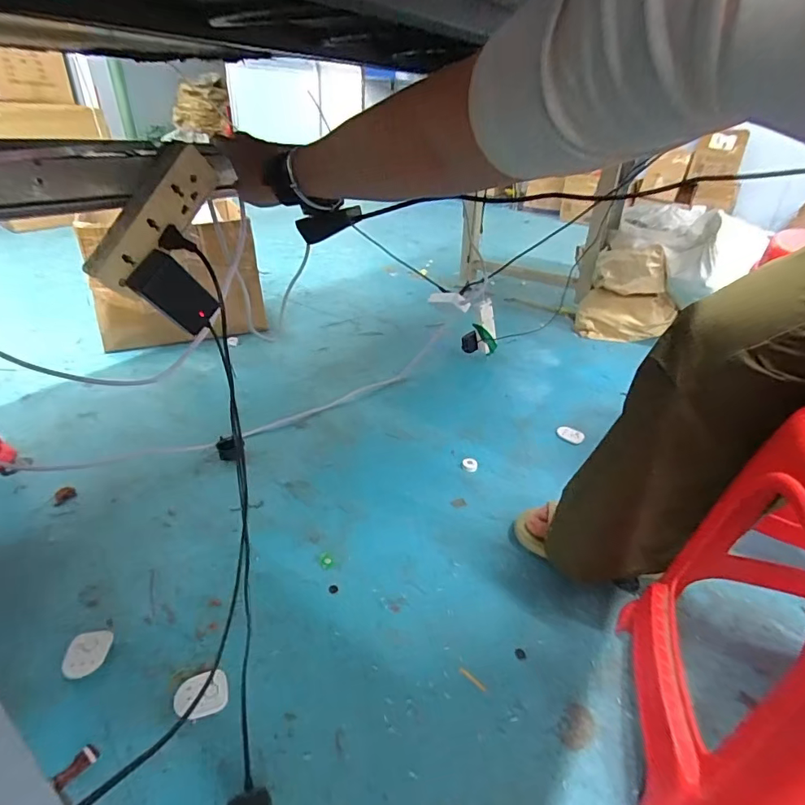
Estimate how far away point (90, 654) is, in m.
0.584
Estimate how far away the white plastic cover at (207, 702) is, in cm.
56.2
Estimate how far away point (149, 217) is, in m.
0.476
